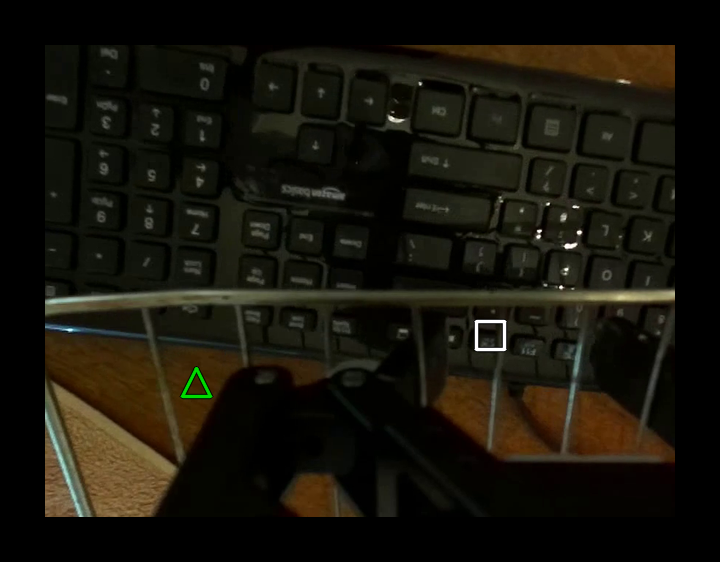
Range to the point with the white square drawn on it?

Approx. 236 millimetres.

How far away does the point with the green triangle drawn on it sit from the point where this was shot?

Approx. 275 millimetres.

